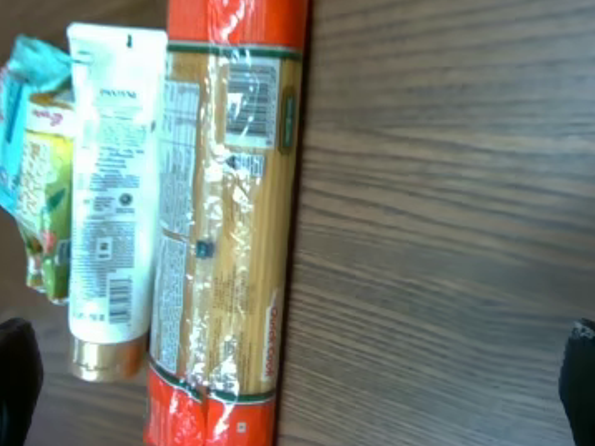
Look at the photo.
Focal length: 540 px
Relative to the gripper, the green packet at pixel <42, 212> is on the left.
The along-axis distance from the fingertips to the green packet at pixel <42, 212> works out to 216 mm.
